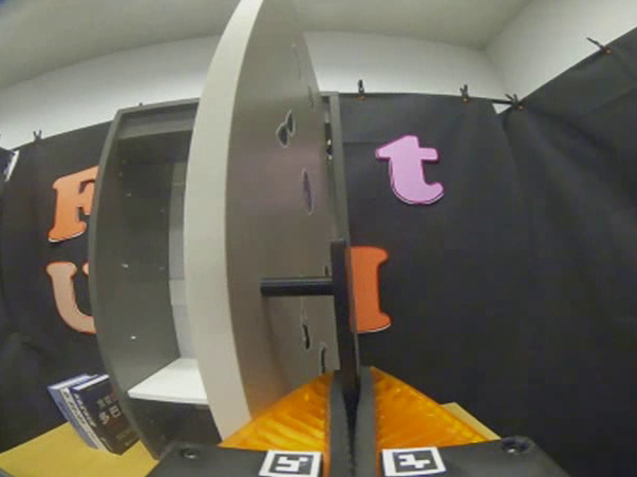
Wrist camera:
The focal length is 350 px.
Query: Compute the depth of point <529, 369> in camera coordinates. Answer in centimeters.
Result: It's roughly 93.2 centimeters from the lens.
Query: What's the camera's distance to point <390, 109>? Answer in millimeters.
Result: 1166 millimeters or so.
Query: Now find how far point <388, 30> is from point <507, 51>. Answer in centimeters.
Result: The distance is about 94.0 centimeters.
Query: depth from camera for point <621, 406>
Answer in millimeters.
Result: I'd estimate 556 millimeters.
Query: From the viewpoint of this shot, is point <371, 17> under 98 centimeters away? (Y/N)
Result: N.
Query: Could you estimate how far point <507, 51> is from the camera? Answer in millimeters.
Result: Approximately 1989 millimeters.
